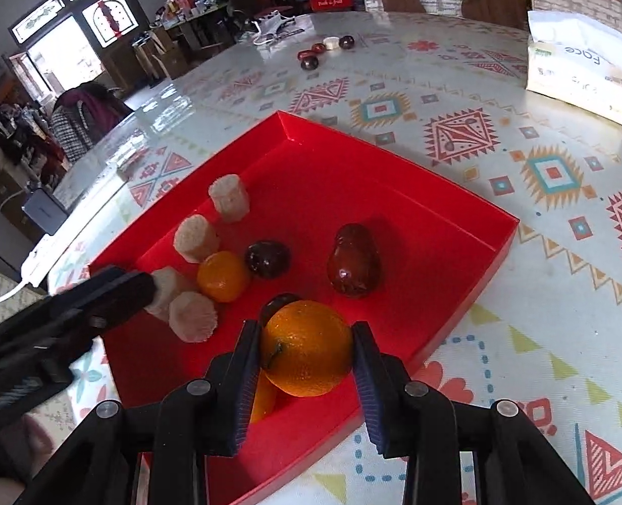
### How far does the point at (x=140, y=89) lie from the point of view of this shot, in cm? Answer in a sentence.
From the viewpoint of this photo, the point at (x=140, y=89) is 377.9 cm away.

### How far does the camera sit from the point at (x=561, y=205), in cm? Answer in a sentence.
In camera coordinates, the point at (x=561, y=205) has a depth of 17.2 cm.

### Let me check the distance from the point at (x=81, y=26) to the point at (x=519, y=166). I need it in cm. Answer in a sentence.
The vector from the point at (x=81, y=26) to the point at (x=519, y=166) has a length of 547.9 cm.

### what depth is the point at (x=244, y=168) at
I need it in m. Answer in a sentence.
The distance from the camera to the point at (x=244, y=168) is 0.286 m.

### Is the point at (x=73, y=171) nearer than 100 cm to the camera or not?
Yes.

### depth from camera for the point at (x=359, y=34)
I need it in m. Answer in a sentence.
The point at (x=359, y=34) is at a depth of 0.474 m.

